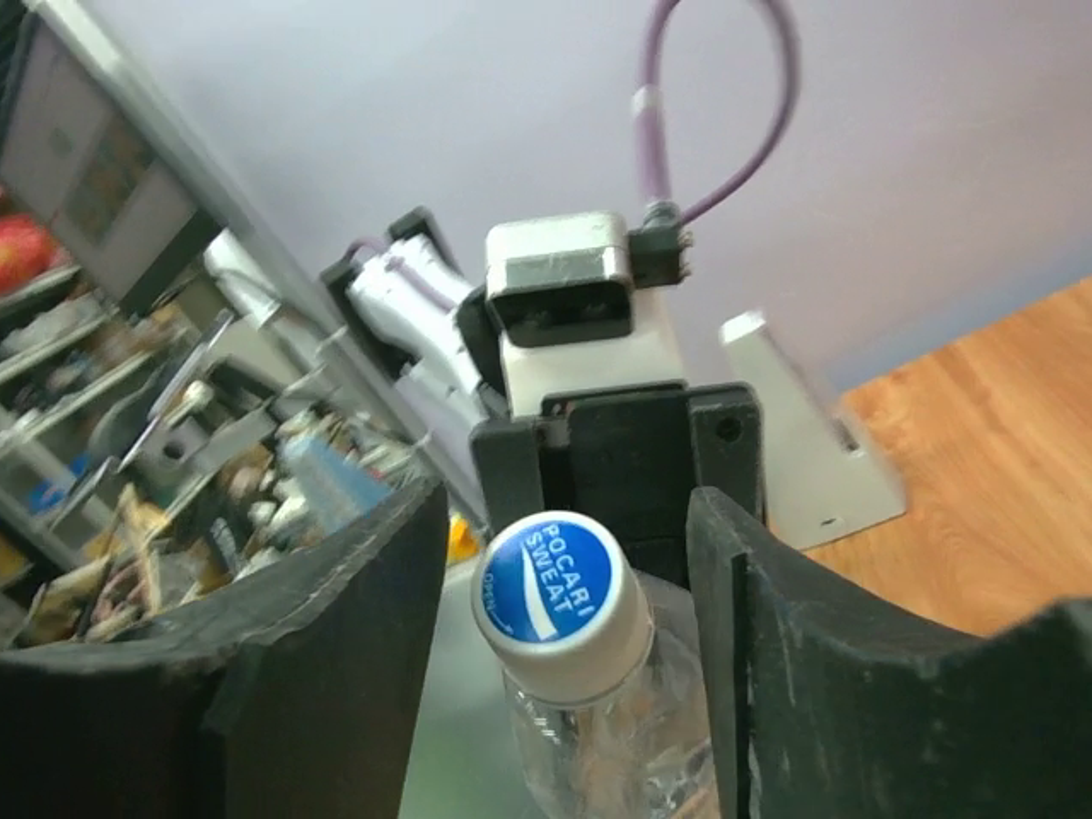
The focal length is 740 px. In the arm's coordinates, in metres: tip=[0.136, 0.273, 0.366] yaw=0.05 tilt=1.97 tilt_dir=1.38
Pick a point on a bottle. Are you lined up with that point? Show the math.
Bottle: at (589, 627)
Spot straight below the gripper: below the picture
Error right in the picture ≈ 0.000 m
Error up in the picture ≈ -0.030 m, after correcting for the viewing angle (in raw pixels, the point is above the landing spot)
Picture right, in the arm's axes = (cos(yaw), sin(yaw)) = (cos(0.05), sin(0.05)) = (0.999, 0.050)
Picture up, in the arm's axes = (-sin(yaw), cos(yaw)) = (-0.050, 0.999)
Move = error right × picture right + error up × picture up = 0.000 × (0.999, 0.050) + (-0.030) × (-0.050, 0.999) = (0.002, -0.030) m
Target = tip + move = (0.136, 0.273) + (0.002, -0.030) = (0.138, 0.243) m
Length of the move = √(0.002² + (-0.030)²) = 0.030 m
Lined up (within 0.02 m)? 0.030 ≥ 0.02, so no
